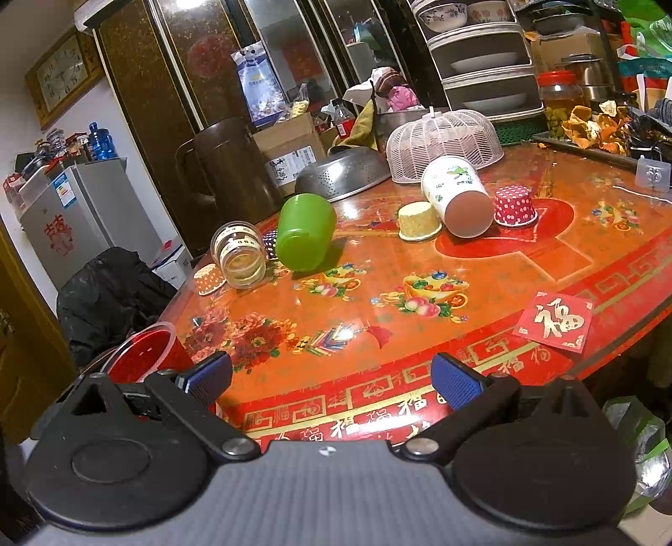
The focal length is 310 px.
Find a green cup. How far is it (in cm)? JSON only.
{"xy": [306, 224], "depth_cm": 34.0}
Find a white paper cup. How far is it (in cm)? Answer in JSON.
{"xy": [451, 185], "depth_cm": 27.6}
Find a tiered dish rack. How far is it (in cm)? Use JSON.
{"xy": [505, 93], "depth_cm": 50.8}
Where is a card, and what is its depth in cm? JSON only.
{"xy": [556, 319], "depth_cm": 16.8}
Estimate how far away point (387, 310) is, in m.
0.252
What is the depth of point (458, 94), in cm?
58.0
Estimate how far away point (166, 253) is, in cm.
144.1
